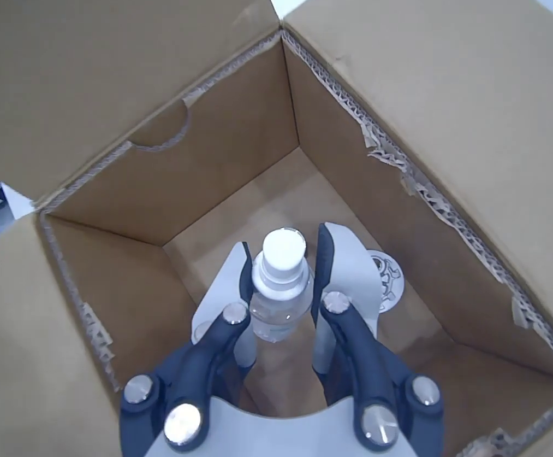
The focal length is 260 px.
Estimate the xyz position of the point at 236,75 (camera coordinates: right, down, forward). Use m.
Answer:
(-0.031, -0.115, 0.200)

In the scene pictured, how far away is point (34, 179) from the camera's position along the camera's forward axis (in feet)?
0.616

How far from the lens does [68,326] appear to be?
17.1cm

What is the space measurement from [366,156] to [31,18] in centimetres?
21.5

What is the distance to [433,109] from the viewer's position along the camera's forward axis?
15.2cm

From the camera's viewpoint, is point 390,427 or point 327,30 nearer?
point 390,427

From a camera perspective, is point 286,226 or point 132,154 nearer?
point 132,154

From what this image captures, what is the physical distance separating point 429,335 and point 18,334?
0.350m

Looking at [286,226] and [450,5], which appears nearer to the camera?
[450,5]

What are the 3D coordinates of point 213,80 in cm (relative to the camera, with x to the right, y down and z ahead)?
(-4.7, -10.8, 19.6)

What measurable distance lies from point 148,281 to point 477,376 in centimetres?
30.4

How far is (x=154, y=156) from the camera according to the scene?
220 millimetres

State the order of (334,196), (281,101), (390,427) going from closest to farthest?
(390,427)
(281,101)
(334,196)

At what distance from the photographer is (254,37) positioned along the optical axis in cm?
18.9

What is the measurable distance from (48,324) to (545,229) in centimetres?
30.5

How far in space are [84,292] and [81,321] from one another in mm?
25

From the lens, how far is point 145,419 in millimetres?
64

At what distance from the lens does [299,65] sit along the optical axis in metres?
0.195

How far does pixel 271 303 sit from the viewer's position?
0.111 m

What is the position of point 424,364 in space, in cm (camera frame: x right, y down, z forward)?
(15.2, 14.3, 25.6)

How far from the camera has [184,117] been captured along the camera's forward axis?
0.679 ft

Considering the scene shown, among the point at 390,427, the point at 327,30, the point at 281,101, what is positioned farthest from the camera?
the point at 281,101

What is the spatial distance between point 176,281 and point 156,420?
26.5 cm
